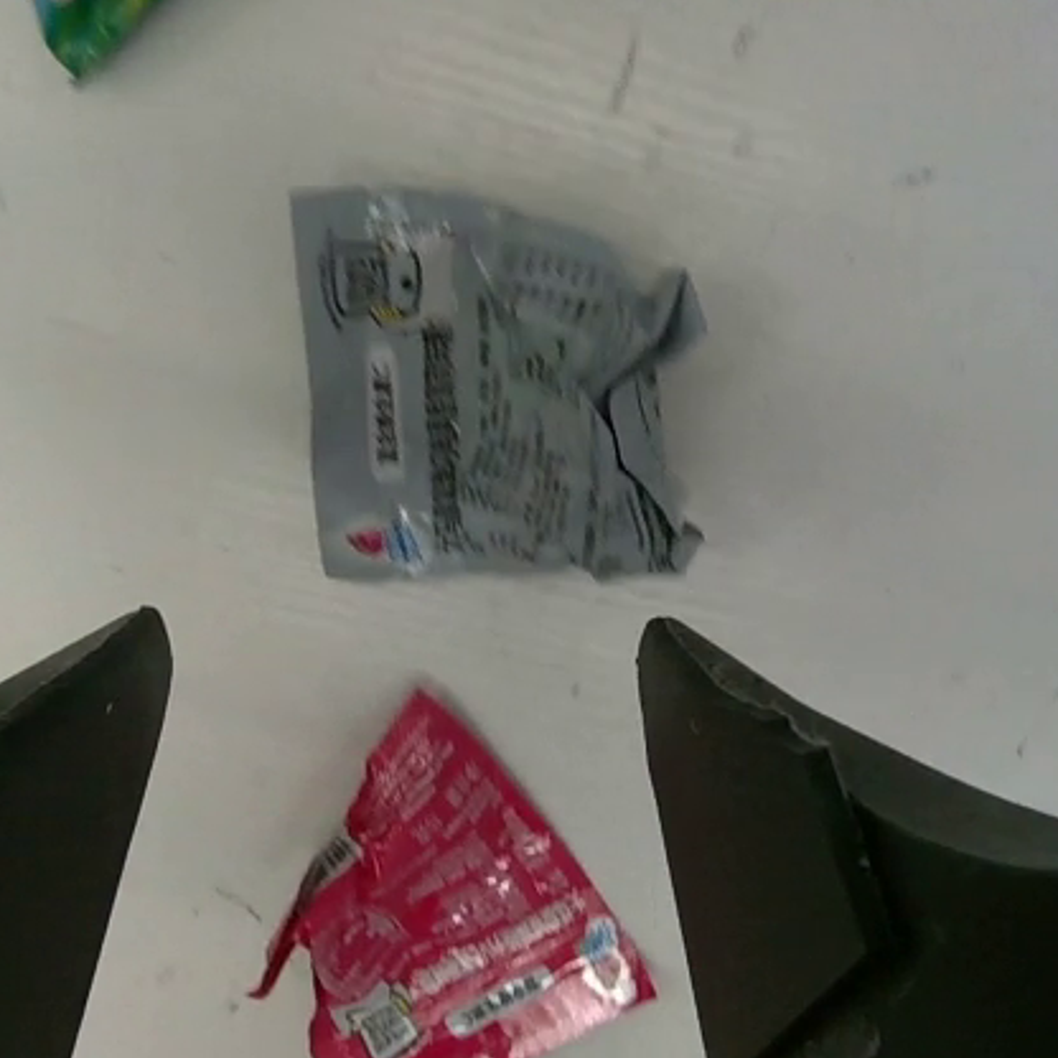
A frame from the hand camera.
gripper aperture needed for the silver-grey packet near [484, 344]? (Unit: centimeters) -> Approximately 7.3 cm.
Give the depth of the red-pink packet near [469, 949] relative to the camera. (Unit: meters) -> The red-pink packet near [469, 949] sits about 0.257 m away.
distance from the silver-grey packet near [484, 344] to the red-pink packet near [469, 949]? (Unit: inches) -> Around 6.2 in, point to point.
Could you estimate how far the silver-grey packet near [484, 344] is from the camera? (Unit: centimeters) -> About 20.5 cm.
